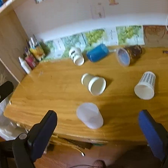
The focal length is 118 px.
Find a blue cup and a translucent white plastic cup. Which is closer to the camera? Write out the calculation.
Blue cup: pixel (97, 55), depth ≈ 58.5 cm
Translucent white plastic cup: pixel (90, 117), depth ≈ 30.8 cm
Depths: 30.8 < 58.5
Closer to the camera: translucent white plastic cup
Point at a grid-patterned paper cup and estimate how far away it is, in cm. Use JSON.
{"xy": [146, 85], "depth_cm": 36.1}
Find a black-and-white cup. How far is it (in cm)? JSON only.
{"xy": [76, 56], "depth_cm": 59.2}
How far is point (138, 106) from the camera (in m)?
0.388
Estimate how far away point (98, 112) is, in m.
0.314
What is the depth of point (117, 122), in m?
0.369
